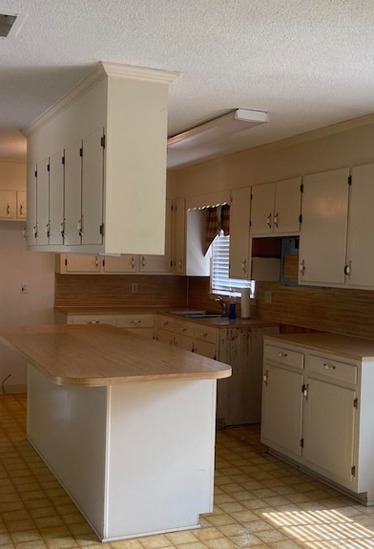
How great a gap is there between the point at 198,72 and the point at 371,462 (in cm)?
253

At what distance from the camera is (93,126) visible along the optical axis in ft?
12.0

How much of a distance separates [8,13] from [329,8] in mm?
1275

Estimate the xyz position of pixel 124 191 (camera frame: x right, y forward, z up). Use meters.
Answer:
(-0.34, 3.51, 0.45)

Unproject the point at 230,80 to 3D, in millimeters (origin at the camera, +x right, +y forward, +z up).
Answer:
(239, 3631, 1066)

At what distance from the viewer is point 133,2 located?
254cm

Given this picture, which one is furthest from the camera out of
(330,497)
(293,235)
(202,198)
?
(202,198)

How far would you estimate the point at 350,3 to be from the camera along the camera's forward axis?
2.49 metres

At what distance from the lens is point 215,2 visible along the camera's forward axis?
8.25ft

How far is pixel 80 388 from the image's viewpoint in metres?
3.83

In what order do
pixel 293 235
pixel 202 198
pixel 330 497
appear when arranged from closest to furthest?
pixel 330 497 < pixel 293 235 < pixel 202 198

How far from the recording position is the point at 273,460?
4809mm

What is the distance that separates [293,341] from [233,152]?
2202 mm

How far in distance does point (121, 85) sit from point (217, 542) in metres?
2.47

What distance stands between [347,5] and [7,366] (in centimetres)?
557

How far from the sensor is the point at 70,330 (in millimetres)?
5135

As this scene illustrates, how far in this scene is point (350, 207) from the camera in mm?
4443

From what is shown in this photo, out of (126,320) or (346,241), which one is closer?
(346,241)

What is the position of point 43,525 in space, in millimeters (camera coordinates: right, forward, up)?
(-801, 3556, -1402)

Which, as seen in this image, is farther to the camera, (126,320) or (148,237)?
(126,320)

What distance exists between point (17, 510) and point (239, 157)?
3.63m

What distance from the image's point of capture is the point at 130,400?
3.43 meters

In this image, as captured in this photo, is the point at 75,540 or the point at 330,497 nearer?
the point at 75,540
